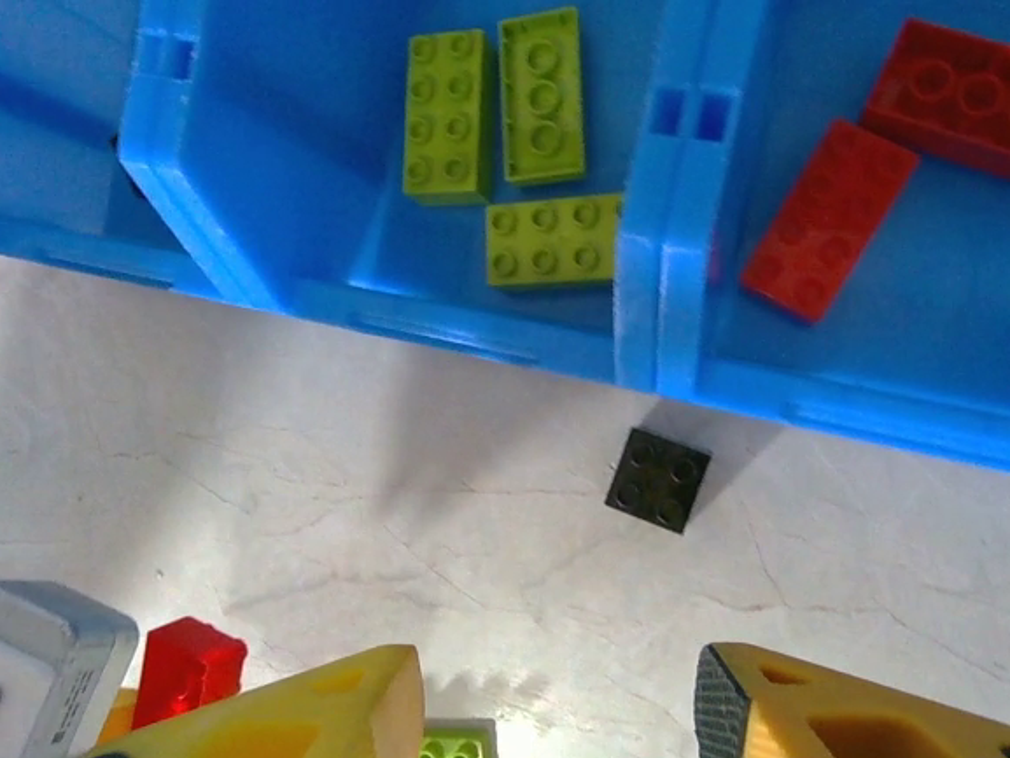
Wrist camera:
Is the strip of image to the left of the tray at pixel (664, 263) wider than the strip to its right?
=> yes
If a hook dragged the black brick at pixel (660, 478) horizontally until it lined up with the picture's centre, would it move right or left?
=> left
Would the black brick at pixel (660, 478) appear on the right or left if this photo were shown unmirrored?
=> right
